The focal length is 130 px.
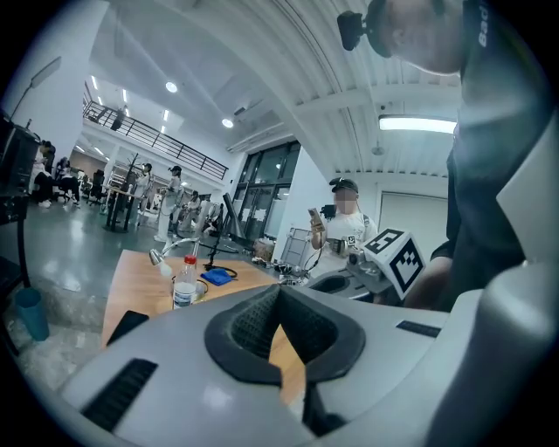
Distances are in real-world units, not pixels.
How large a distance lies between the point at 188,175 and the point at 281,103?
210.79 inches

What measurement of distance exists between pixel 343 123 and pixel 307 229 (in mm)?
2387

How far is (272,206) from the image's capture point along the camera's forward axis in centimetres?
452.1

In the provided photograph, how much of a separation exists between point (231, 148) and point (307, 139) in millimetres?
4974

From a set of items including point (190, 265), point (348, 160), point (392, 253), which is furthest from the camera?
point (348, 160)

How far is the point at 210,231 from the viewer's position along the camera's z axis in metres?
4.891

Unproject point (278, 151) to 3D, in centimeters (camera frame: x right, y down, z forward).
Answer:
(-7.7, -281.0, 484.1)

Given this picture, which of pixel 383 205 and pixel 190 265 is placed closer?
pixel 190 265

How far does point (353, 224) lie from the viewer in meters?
0.951

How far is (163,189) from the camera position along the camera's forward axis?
6.543ft

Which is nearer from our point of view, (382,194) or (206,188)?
(382,194)

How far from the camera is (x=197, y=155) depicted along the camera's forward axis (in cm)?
487.5

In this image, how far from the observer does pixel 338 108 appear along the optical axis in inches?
50.38

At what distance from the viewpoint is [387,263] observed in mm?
128

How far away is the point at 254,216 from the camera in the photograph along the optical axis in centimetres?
478.2

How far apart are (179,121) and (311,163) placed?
222.54 inches

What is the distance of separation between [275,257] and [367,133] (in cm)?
340.7

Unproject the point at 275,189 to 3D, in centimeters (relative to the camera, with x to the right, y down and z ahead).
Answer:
(-15.9, -113.6, 451.2)

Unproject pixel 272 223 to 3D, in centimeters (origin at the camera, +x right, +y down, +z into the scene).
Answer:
(-23.9, 5.3, 435.4)

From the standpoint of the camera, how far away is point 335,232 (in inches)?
40.13

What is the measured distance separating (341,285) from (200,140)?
22.607 ft

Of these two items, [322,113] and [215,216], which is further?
[215,216]

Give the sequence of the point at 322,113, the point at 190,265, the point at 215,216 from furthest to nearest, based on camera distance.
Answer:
the point at 215,216, the point at 322,113, the point at 190,265
